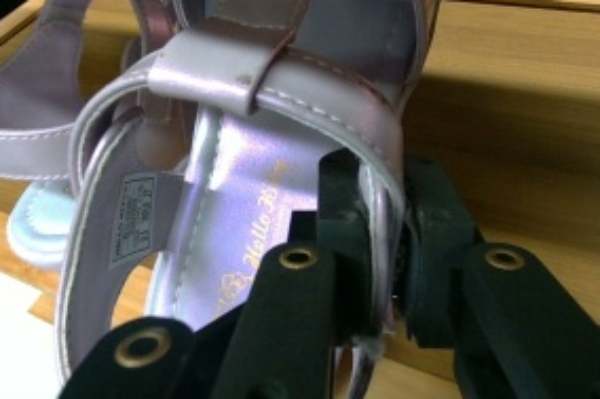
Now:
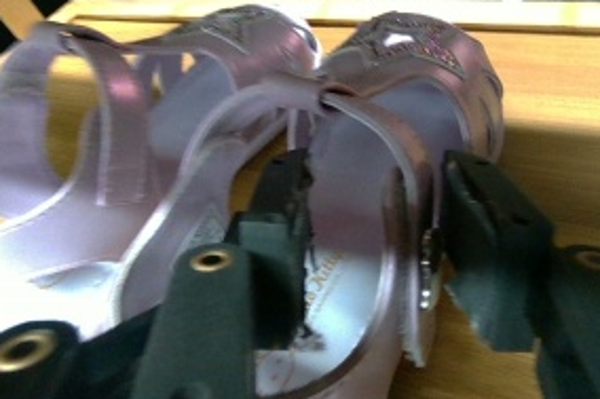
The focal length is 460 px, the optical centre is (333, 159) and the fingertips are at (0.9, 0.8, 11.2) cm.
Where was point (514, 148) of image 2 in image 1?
[491, 103]
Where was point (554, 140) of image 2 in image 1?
[529, 98]
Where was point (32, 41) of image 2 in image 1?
out of view
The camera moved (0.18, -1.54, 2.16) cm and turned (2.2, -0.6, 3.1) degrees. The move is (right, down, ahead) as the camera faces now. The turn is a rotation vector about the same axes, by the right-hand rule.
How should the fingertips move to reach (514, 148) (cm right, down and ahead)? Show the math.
Same point in image 1: (491, 103)
Lens distortion: small
Without the rotation = (491, 103) rotated by (-2.2, 0.6, -3.1) degrees = (493, 112)
Parallax in y = 112 - 148 = -36 px
Pixels from centre = 112 - 159 = -47 px
Depth = (focal length * move down - pixels from centre * move ahead) / parallax = (460 * (-1.54) - (-47) * 2.16) / (-36) = (-708.4 - (-101.52)) / (-36) = -606.88 / (-36) = 16.9 cm
Right of the camera = (x - centre x) * depth / focal length = (514 - 333) * 16.9 / 460 = 6.6 cm
Down from the camera = (y - centre y) * depth / focal length = (148 - 159) * 16.9 / 460 = -0.4 cm
From the fingertips = (right, down, depth) - fingertips = (6.6, -0.4, 16.9) - (0.9, 0.8, 11.2) = (5.7, -1.2, 5.7) cm
If I closed now, would that point be between the fingertips? no
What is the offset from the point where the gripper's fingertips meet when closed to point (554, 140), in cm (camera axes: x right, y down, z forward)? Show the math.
Same point in image 1: (529, 98)
Lens distortion: small
Without the rotation = (529, 98) rotated by (-2.2, 0.6, -3.1) degrees = (531, 105)
Parallax in y = 105 - 140 = -35 px
Pixels from centre = 105 - 159 = -54 px
Depth = (focal length * move down - pixels from centre * move ahead) / parallax = (460 * (-1.54) - (-54) * 2.16) / (-35) = (-708.4 - (-116.64)) / (-35) = -591.76 / (-35) = 16.9 cm
Right of the camera = (x - centre x) * depth / focal length = (554 - 333) * 16.9 / 460 = 8.1 cm
Down from the camera = (y - centre y) * depth / focal length = (140 - 159) * 16.9 / 460 = -0.7 cm
From the fingertips = (right, down, depth) - fingertips = (8.1, -0.7, 16.9) - (0.9, 0.8, 11.2) = (7.2, -1.5, 5.7) cm
If I closed now, would that point be between the fingertips? no
